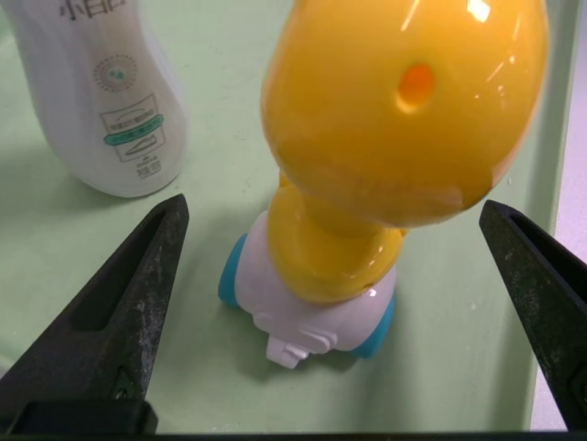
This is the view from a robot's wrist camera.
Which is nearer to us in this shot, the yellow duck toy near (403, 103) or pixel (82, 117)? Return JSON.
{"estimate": "yellow duck toy near (403, 103)"}
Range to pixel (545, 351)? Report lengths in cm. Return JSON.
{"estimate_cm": 8.9}
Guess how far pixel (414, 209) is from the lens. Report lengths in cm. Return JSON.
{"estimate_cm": 6.5}
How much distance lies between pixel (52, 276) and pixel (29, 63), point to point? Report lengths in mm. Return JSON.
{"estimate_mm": 73}
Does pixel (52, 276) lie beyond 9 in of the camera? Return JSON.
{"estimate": false}
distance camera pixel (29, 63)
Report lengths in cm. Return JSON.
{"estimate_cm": 10.6}
